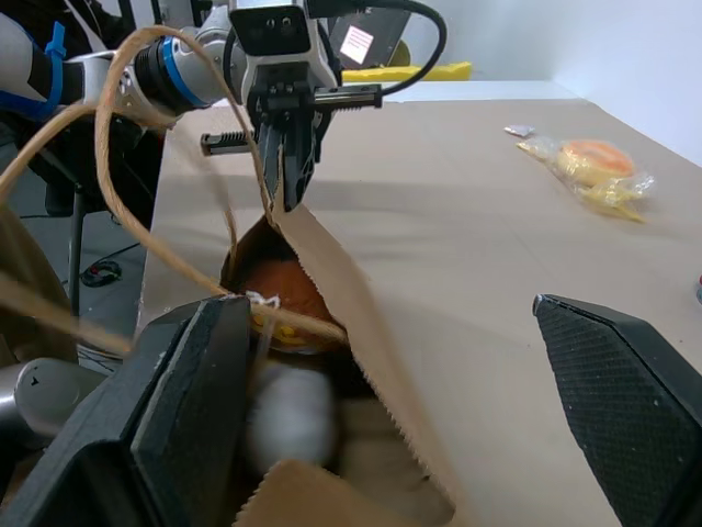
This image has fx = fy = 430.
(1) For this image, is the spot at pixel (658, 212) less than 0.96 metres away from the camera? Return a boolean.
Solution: True
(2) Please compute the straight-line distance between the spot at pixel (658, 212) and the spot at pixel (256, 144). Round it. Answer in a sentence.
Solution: That's roughly 0.49 metres.
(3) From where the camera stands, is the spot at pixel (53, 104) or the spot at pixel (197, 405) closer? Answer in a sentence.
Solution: The spot at pixel (197, 405) is nearer.
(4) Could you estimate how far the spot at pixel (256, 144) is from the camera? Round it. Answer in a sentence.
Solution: It's about 0.30 metres away.
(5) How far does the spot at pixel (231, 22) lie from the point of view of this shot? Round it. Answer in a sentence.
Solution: Its depth is about 0.25 metres.
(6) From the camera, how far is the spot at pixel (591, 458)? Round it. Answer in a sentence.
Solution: The spot at pixel (591, 458) sits about 0.08 metres away.
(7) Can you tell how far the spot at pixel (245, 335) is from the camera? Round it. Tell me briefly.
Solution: About 0.10 metres.
